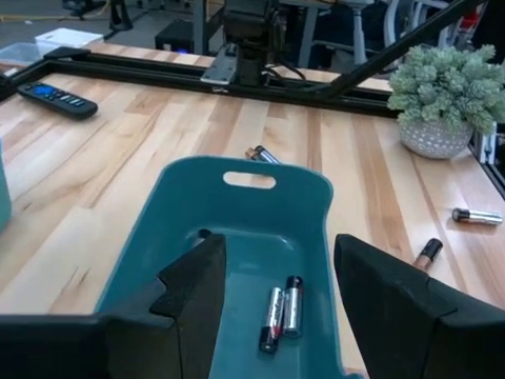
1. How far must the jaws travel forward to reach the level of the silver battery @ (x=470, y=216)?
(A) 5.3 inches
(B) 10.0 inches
(B) 10.0 inches
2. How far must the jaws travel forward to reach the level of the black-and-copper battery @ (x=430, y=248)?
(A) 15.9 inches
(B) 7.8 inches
(B) 7.8 inches
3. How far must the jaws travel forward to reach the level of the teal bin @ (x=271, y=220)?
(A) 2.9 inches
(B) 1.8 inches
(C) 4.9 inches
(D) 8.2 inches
(D) 8.2 inches
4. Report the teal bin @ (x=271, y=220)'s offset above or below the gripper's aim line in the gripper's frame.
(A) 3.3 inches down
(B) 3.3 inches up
(A) 3.3 inches down
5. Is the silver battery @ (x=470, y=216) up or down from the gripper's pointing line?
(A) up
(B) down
(B) down
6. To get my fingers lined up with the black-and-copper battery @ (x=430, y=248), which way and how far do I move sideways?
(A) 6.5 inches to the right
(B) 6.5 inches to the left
(A) 6.5 inches to the right
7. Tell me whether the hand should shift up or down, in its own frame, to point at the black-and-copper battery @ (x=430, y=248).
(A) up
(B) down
(B) down
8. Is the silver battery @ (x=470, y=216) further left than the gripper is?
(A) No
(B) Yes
(A) No
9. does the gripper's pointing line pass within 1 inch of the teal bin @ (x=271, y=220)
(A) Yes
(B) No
(B) No
